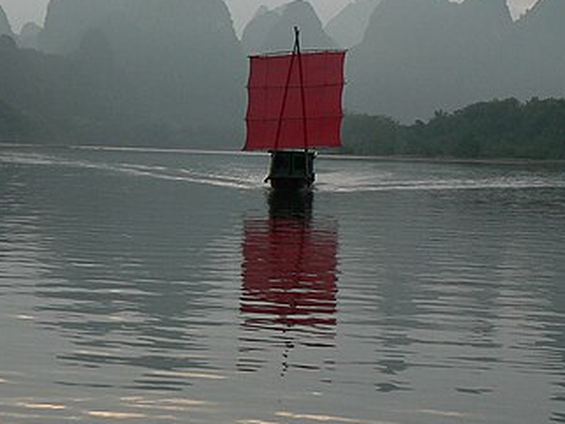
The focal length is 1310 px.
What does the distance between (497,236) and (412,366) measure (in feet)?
92.5

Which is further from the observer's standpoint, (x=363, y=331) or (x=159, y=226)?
(x=159, y=226)

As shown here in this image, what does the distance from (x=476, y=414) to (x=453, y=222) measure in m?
39.0

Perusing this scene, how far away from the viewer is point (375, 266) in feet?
109

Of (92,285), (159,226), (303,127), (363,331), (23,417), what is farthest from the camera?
(303,127)

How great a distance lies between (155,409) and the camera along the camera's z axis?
14.4 metres

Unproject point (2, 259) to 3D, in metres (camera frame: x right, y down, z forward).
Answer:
(-6.73, 1.14, 31.51)

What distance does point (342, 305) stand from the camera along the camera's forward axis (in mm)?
24855

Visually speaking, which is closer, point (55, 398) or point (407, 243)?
point (55, 398)

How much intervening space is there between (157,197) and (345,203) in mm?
9831

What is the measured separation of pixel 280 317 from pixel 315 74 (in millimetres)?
54913

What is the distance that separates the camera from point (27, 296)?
24.4 metres

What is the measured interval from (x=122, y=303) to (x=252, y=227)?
23719 millimetres

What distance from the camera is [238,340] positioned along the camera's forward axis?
776 inches

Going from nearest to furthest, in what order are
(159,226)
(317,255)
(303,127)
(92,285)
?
(92,285) < (317,255) < (159,226) < (303,127)

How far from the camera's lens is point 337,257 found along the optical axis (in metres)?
35.8

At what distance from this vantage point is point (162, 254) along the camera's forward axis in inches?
1375

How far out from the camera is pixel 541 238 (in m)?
45.1

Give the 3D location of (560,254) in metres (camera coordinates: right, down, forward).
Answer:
(8.09, 1.22, 38.41)

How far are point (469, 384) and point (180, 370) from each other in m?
3.66

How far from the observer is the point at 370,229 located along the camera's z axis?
4815 centimetres

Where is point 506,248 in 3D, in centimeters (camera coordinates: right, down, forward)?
(678, 111, 4001)
